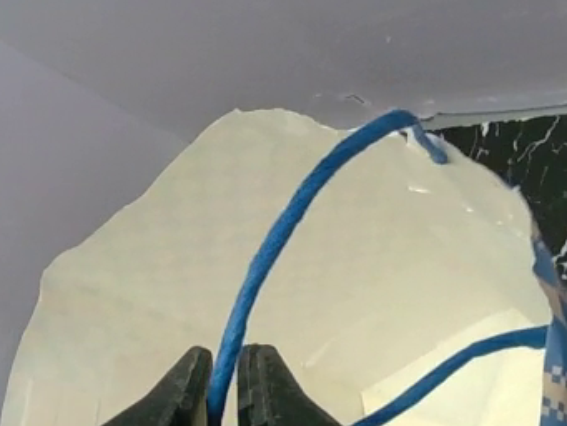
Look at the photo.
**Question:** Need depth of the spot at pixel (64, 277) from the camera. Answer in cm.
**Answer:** roughly 33.3 cm

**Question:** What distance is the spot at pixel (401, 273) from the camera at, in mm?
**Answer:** roughly 397 mm

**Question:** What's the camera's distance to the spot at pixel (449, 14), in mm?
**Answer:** roughly 475 mm

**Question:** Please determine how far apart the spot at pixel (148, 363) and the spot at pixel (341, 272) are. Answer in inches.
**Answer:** roughly 5.0 in

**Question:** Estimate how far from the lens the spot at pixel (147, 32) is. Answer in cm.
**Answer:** roughly 66.6 cm

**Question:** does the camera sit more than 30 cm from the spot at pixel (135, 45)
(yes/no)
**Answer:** yes

